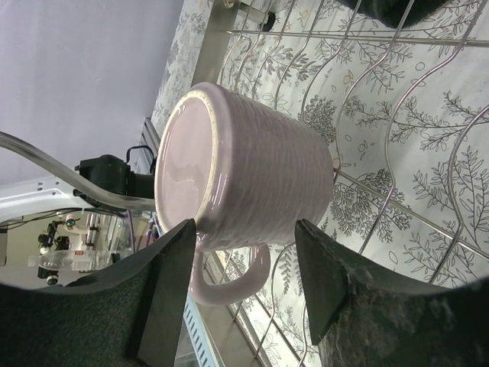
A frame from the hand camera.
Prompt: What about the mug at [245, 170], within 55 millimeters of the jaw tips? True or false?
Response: true

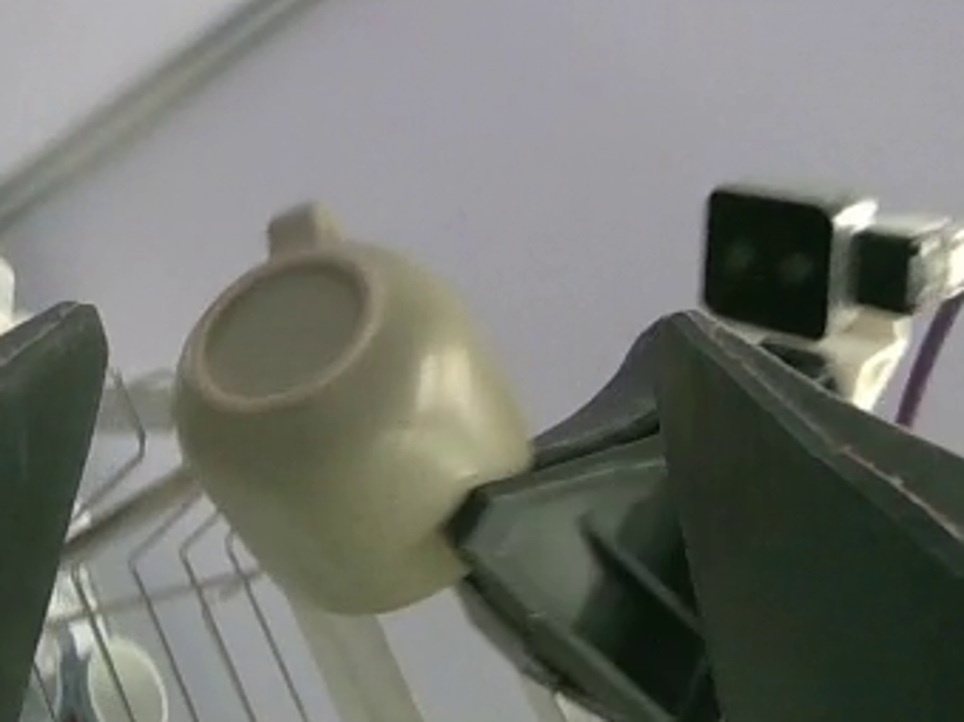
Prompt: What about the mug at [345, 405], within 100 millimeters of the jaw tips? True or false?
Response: true

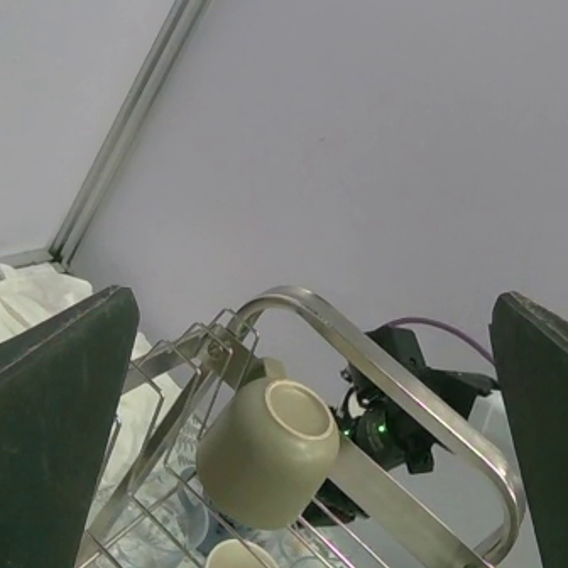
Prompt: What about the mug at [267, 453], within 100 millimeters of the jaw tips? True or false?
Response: false

